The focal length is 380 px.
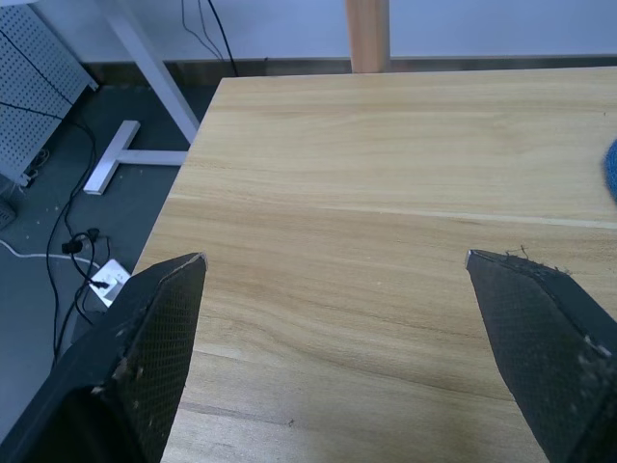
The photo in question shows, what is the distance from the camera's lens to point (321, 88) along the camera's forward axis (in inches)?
10.43

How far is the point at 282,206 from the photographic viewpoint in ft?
0.707

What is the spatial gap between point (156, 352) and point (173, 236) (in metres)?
0.162

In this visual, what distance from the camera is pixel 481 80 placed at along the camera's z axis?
0.234 metres

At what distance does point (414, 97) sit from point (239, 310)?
0.168 meters

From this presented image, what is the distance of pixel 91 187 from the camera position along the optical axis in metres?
1.418

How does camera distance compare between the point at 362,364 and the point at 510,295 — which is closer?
the point at 510,295

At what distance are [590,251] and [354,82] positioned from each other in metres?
0.172

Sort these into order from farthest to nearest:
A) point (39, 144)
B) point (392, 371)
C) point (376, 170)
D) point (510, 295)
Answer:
point (39, 144), point (376, 170), point (392, 371), point (510, 295)

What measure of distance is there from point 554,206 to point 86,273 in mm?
1394

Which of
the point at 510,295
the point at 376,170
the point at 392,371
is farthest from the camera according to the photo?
the point at 376,170

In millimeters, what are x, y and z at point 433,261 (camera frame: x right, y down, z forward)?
(62, 17, 176)

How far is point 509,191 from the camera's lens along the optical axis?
18.8 cm

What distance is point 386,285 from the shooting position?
17.5cm

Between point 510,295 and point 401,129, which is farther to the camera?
point 401,129

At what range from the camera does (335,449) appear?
0.144m

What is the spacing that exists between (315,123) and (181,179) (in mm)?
94

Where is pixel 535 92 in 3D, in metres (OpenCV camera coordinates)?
(0.138, -0.077, 0.219)

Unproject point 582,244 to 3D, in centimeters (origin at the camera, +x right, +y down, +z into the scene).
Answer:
(12.6, 0.9, 16.5)

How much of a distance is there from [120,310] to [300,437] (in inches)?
4.39

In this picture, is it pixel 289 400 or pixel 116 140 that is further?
pixel 116 140

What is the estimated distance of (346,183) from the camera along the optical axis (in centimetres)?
21.4

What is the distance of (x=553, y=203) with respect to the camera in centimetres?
17.9
